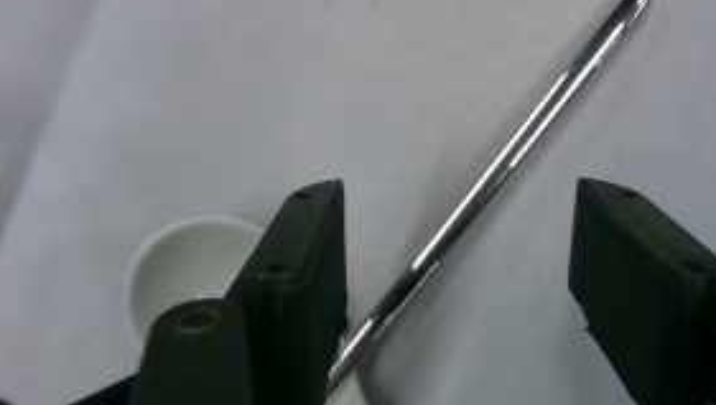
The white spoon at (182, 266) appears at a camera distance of 139 mm.
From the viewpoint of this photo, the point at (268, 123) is 156 mm away.
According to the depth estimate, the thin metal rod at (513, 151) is 144 mm from the camera.
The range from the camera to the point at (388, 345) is 146 mm.
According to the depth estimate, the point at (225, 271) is 142 mm from the camera.
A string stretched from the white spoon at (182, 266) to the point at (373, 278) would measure 47 mm.
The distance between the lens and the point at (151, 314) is 139 mm.
